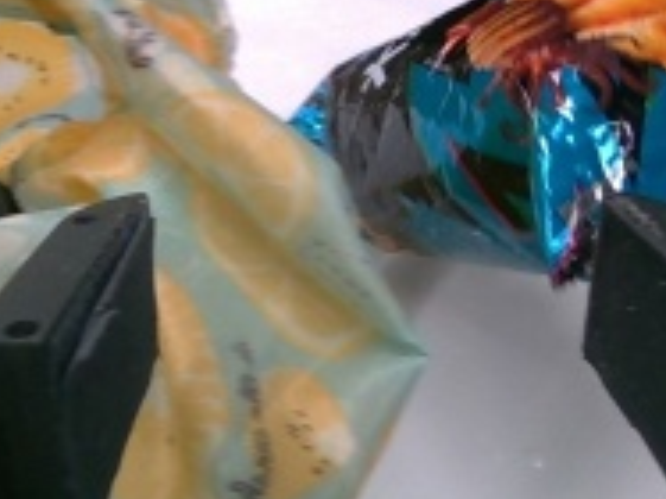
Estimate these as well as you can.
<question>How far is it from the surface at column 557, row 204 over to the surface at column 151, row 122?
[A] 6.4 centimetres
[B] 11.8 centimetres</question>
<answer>B</answer>
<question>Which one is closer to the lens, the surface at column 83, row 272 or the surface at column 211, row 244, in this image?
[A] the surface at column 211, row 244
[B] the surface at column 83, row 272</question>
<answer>B</answer>
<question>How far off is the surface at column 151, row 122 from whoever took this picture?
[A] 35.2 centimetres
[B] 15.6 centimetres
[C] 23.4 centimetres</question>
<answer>B</answer>
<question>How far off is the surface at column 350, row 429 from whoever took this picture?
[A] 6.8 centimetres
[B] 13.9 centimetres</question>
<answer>B</answer>
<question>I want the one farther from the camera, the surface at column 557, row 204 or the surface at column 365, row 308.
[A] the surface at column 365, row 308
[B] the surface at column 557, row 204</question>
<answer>B</answer>
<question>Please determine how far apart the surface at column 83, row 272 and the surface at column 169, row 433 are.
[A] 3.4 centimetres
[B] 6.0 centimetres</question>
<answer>B</answer>
